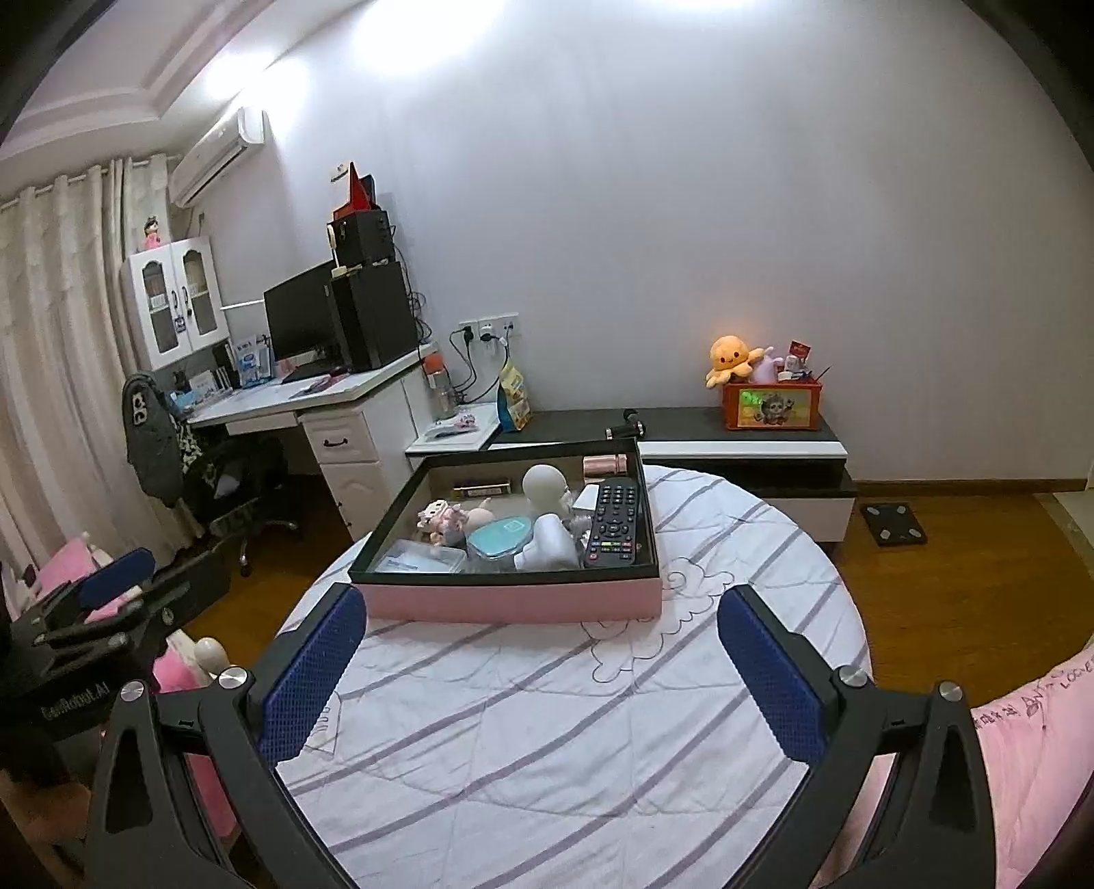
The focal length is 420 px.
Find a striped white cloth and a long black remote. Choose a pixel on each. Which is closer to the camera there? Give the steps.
Striped white cloth: pixel (575, 754), depth ≈ 23.1 cm
Long black remote: pixel (613, 535), depth ≈ 36.6 cm
Comparison: 23.1 < 36.6
Answer: striped white cloth
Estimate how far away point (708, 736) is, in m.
0.221
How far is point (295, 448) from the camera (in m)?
2.177
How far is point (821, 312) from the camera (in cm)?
114.9
